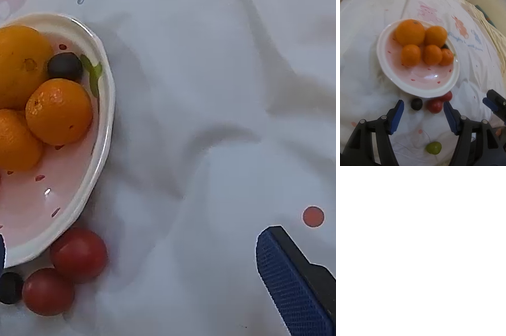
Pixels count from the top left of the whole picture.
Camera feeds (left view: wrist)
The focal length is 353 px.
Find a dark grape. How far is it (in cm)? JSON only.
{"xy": [64, 65], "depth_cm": 23.3}
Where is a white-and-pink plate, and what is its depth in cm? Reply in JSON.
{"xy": [101, 150], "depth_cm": 19.5}
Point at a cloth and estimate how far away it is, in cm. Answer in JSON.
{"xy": [315, 98], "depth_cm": 16.0}
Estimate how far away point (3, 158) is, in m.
0.22
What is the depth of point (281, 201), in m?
0.16
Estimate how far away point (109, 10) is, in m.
0.24
